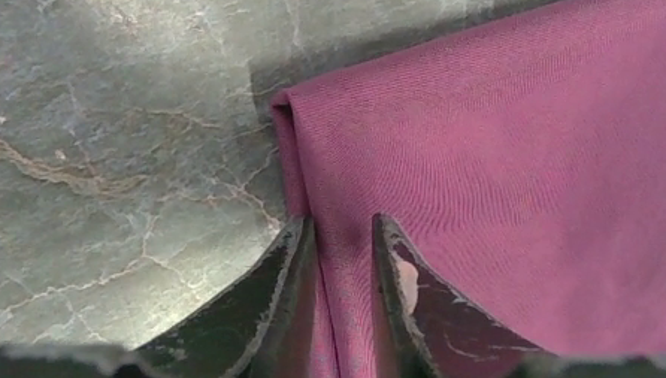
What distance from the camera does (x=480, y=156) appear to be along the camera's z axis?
184mm

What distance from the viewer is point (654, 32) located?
0.666 ft

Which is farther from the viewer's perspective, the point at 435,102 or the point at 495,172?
the point at 495,172

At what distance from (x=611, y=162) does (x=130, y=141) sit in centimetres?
17.0

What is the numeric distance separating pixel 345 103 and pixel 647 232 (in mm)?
179

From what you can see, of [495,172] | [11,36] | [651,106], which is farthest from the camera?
[651,106]

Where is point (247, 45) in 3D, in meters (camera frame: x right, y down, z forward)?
(-0.018, -0.030, 0.133)

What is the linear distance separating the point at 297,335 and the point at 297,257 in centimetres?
1.4

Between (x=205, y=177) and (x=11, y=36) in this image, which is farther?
(x=205, y=177)

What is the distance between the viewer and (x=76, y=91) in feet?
0.389

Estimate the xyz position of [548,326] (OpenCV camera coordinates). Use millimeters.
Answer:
(84, 53, 253)

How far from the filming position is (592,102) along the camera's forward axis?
0.203 meters

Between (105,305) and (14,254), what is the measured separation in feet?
0.077

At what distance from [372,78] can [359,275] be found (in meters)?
0.056

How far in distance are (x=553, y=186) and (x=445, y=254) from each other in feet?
0.157

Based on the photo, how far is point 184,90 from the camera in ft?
0.426

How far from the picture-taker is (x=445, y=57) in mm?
160

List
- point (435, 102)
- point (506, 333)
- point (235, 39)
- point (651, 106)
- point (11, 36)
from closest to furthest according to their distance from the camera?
1. point (506, 333)
2. point (11, 36)
3. point (235, 39)
4. point (435, 102)
5. point (651, 106)

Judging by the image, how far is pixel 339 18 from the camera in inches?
5.62

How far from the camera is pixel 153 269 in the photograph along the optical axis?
0.144 metres

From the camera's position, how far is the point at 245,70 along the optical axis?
0.444 feet

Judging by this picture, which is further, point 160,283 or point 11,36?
point 160,283

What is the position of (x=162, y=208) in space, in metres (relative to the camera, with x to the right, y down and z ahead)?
(-0.036, 0.004, 0.139)
